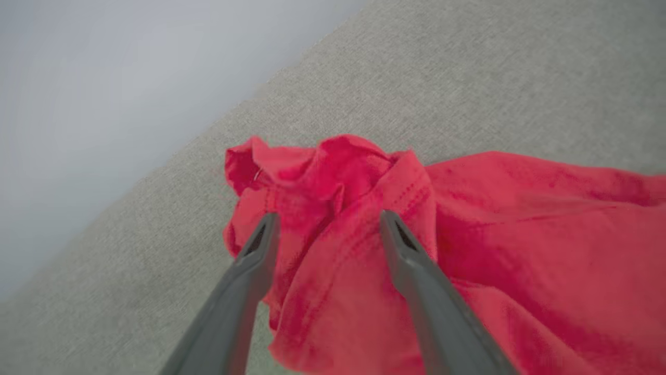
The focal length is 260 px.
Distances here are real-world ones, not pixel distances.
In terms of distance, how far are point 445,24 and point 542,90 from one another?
0.319 feet

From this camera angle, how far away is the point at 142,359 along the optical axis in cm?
15.5

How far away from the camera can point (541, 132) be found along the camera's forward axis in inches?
6.95

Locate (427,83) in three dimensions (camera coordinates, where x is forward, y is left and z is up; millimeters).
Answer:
(199, -76, 76)

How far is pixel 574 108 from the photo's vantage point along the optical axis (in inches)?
7.15

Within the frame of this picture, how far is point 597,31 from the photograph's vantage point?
20.7cm

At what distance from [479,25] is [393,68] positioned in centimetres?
9.1

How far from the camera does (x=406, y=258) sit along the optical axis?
8.0 centimetres

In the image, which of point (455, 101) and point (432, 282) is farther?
point (455, 101)

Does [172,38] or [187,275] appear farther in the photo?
[172,38]

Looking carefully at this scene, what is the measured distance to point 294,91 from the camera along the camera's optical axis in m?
0.21

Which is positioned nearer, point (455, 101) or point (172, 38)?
point (455, 101)

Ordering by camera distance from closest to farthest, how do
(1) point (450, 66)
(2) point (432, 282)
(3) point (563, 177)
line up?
(2) point (432, 282) → (3) point (563, 177) → (1) point (450, 66)

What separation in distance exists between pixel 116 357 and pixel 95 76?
0.762 ft

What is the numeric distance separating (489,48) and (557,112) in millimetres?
73

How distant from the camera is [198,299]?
0.530 ft

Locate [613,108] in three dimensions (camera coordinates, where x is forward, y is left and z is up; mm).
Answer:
(180, -211, 54)

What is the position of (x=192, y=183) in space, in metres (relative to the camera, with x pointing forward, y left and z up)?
(0.192, 0.103, -0.002)

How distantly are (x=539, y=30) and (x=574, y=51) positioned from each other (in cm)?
3.3

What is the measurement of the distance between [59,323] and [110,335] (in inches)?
1.79

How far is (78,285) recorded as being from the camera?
176 millimetres

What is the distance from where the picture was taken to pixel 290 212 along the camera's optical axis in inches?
5.10

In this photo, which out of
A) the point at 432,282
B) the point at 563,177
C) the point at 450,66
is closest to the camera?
the point at 432,282
